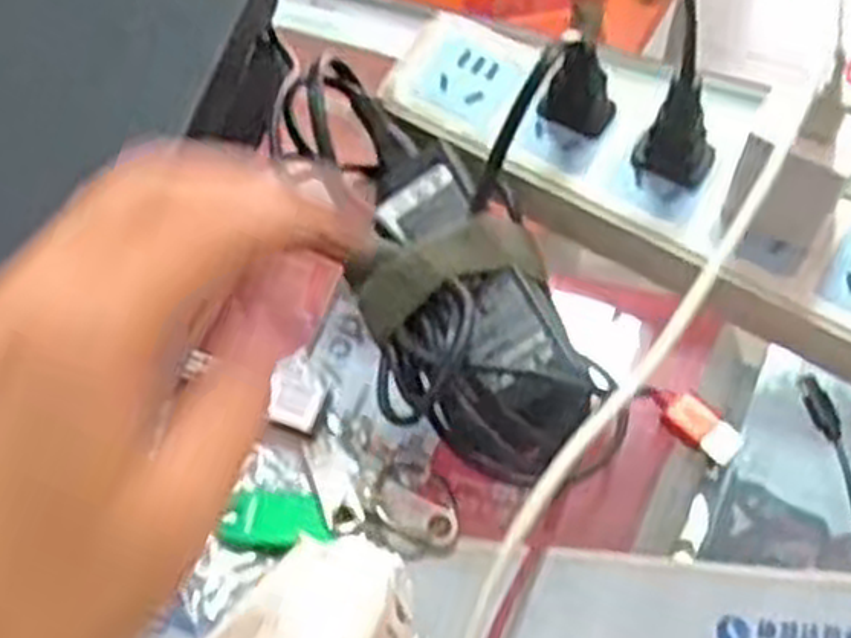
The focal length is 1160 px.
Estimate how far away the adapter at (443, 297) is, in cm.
39.7
